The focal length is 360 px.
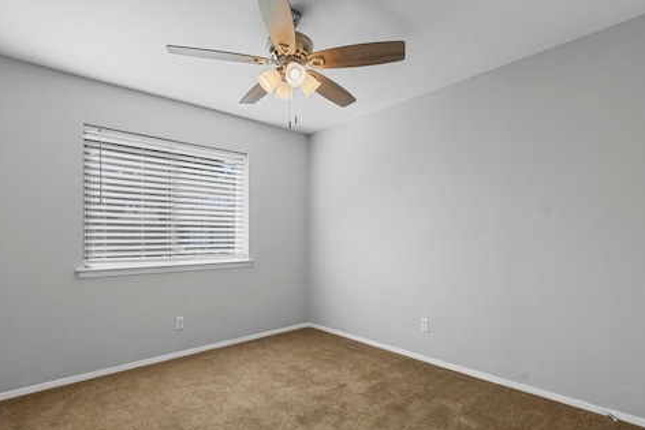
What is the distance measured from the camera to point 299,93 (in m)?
3.40

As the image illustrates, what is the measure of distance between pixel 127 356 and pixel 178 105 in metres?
2.41

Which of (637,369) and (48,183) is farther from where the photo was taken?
(48,183)

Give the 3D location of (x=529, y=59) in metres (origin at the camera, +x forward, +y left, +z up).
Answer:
(2.78, -1.54, 1.15)

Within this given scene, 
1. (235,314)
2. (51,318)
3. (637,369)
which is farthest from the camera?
(235,314)

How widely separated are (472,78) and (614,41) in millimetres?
943

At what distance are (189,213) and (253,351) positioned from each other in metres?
1.57

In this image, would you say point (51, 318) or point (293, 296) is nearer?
point (51, 318)

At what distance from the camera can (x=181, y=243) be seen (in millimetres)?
3583

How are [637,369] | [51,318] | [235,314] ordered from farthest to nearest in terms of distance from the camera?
[235,314], [51,318], [637,369]

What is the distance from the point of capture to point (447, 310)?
10.4ft

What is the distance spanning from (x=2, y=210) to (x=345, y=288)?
10.4 feet

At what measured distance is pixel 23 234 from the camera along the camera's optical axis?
8.62ft

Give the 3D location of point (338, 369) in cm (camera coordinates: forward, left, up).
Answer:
(310, -14, -138)

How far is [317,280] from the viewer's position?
449 cm

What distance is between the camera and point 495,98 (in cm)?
297

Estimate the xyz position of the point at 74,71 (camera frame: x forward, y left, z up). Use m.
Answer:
(2.89, 1.99, 1.14)

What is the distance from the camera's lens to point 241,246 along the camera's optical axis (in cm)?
408

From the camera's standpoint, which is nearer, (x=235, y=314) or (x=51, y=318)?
(x=51, y=318)

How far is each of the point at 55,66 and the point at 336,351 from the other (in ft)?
11.4

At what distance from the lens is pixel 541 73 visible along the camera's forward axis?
2.72 metres

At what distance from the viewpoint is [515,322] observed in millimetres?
2746

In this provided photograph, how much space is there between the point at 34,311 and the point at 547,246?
12.7ft
